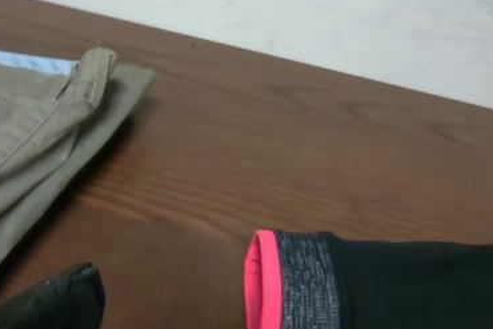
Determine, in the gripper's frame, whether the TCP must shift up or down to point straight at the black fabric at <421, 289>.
Down.
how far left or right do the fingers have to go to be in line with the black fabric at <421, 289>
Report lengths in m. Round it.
Right: 0.08 metres.
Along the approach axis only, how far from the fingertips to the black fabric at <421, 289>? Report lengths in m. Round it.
About 0.16 metres.
